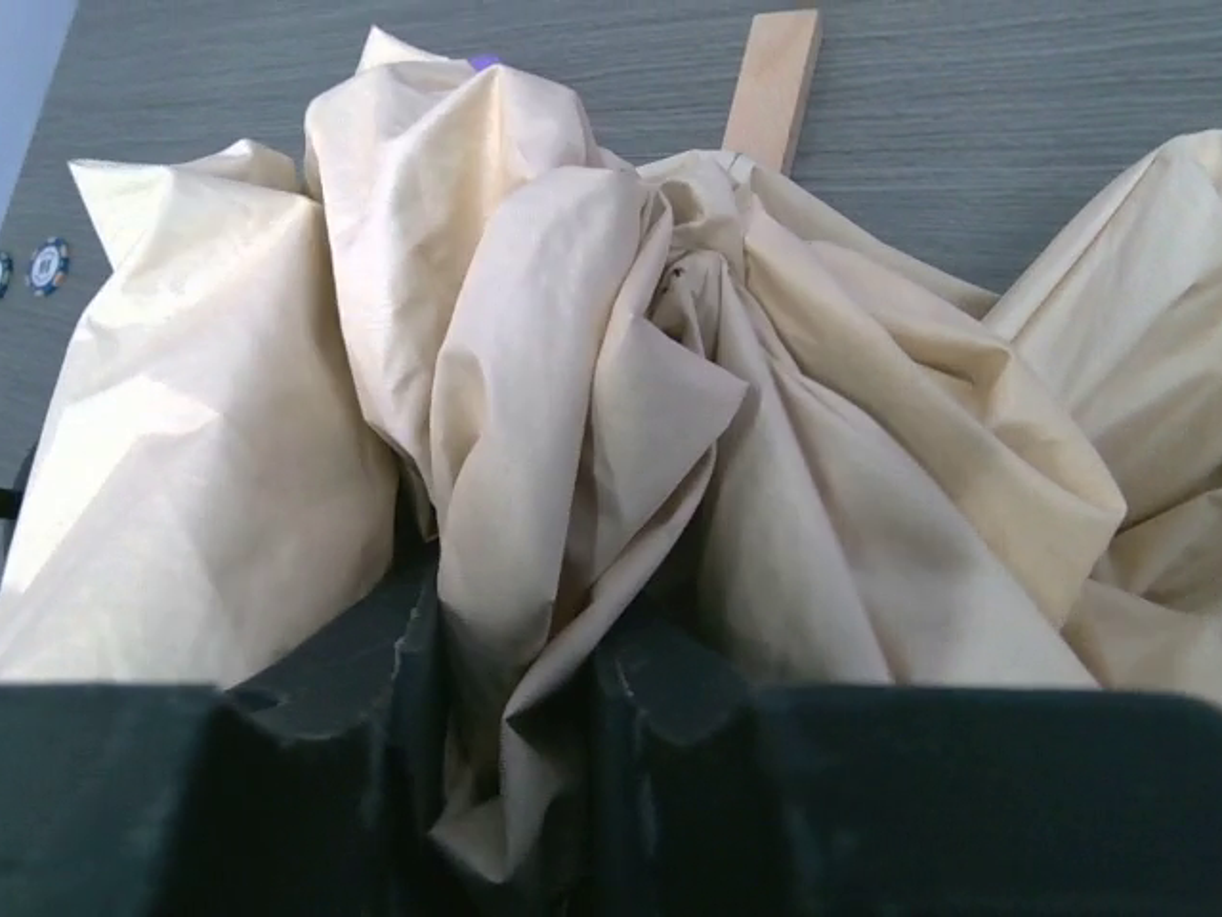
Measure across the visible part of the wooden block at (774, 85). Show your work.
Physical span ≈ 2.7 cm
Edge pixels: (740, 77), (808, 94)
Apparent span = √((808 − 740)² + (94 − 77)²) = 70 px
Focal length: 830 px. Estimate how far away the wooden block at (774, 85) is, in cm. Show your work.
Distance = focal length × physical span ÷ apparent span = 830 × 2.7 ÷ 70 = 32.0 cm
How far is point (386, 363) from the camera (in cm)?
10.2
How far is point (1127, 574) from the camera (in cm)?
21.5
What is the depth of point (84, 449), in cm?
10.8
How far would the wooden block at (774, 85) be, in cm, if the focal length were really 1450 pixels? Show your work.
Distance = focal length × physical span ÷ apparent span = 1450 × 2.7 ÷ 70 = 55.9 cm
